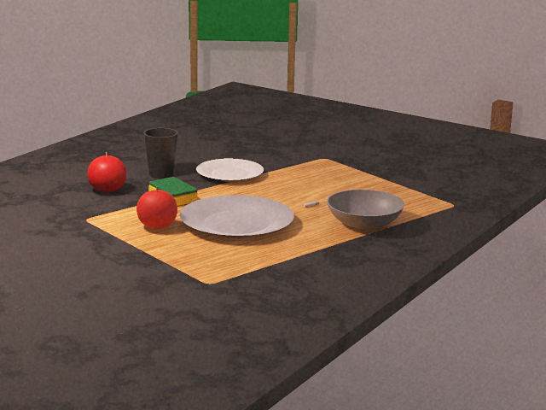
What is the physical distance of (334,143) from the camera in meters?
2.856

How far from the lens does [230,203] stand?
2415mm

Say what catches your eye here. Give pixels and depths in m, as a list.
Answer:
- bowl [365,205]: 2.407 m

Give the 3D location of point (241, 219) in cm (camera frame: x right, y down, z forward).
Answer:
(-6.3, 2.8, 235.5)

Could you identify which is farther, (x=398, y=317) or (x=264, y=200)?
(x=398, y=317)

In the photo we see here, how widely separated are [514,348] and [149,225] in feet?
5.792

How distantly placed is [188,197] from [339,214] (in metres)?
0.332

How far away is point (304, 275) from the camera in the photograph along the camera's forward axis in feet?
6.933

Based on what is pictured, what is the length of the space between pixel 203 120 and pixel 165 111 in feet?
0.425

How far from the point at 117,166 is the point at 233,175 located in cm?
27.2

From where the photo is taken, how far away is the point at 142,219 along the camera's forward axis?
89.85 inches

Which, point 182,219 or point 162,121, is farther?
point 162,121

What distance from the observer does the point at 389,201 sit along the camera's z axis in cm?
239.1

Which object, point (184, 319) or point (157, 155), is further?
point (157, 155)

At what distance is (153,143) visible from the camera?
2550 millimetres

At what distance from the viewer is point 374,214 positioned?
7.844 ft

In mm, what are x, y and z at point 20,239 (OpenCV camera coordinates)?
(-474, 65, 2242)

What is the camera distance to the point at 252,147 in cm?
281.0
